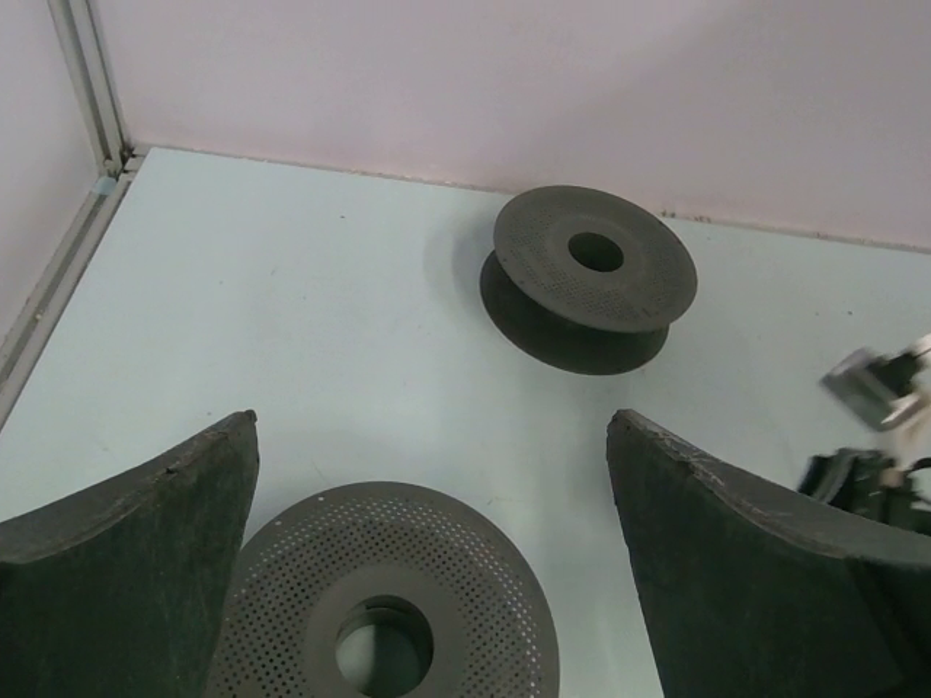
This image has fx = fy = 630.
Suppose the robot spins its wrist half a turn around the camera's viewing axis. Would the big spool near (586, 284) then appear right or left of the dark grey perforated spool near (381, 538)?
Options: right | left
left

Would `dist(the big spool near (586, 284)) < dist(the dark grey perforated spool near (381, 538))` evaluate to true, with dist measured from the camera?
Options: no | yes
no

Suppose the big spool near (586, 284) and the dark grey perforated spool near (381, 538) were aligned directly in front of the lens, one behind the other. Which would be hidden, the dark grey perforated spool near (381, 538) or the big spool near (586, 284)?
Options: the big spool | the dark grey perforated spool
the big spool

If a vertical crop line were drawn between the big spool near (586, 284) and the dark grey perforated spool near (381, 538), which side, left or right, should you keep to retain the dark grey perforated spool near (381, 538)?
Options: right | left
left

Which is nearer to bumping into the bottom border of the picture: the big spool near (586, 284) or the dark grey perforated spool near (381, 538)?
Options: the big spool | the dark grey perforated spool
the dark grey perforated spool

